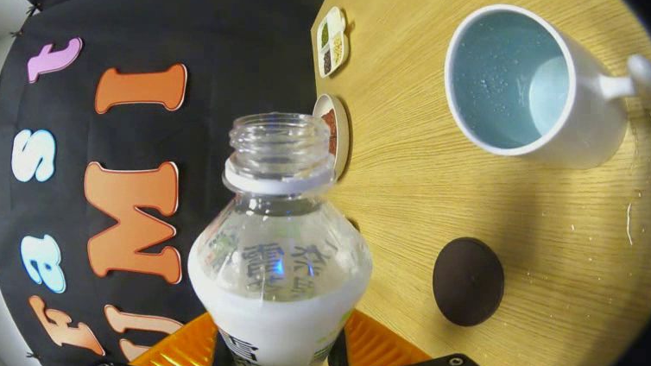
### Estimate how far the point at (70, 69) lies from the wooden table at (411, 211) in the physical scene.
~118 centimeters.

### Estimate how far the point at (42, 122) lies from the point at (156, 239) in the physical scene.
~68 centimeters.

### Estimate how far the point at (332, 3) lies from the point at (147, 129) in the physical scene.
~69 centimeters.

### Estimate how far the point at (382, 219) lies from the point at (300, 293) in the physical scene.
~42 centimeters.

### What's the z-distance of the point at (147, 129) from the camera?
~68 centimeters.

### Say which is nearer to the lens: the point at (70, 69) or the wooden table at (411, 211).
The wooden table at (411, 211).

